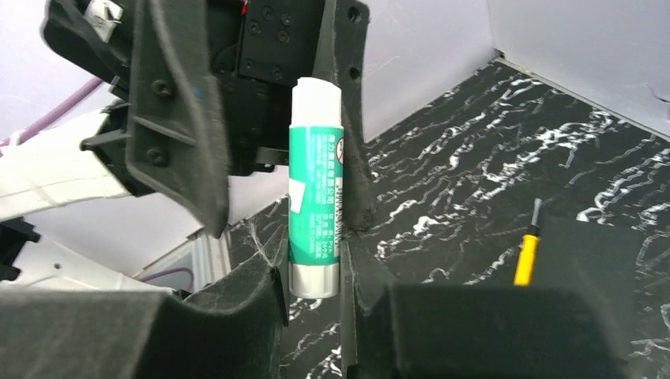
What depth would a depth sensor at the camera report for the small green-and-white tube at (x=317, y=130)?

About 11.5 cm.

How wide does the hand have to open to take the small white cap at (x=317, y=94)?

About 1.7 cm.

depth of the small white cap at (x=317, y=94)

About 11.6 cm.

